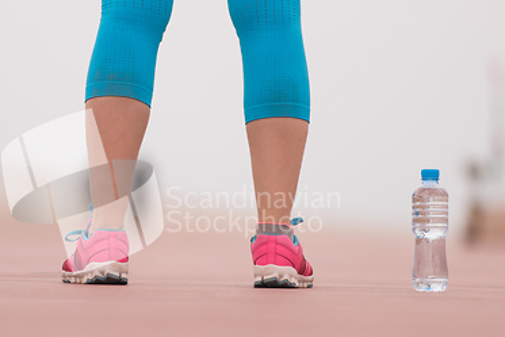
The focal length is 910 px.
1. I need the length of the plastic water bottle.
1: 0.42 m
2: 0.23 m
2: 0.23 m
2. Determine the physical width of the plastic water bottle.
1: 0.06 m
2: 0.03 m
1: 0.06 m
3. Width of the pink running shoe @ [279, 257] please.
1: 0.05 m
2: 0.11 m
2: 0.11 m
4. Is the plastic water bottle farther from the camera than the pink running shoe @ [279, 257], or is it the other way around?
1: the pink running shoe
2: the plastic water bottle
2: the plastic water bottle
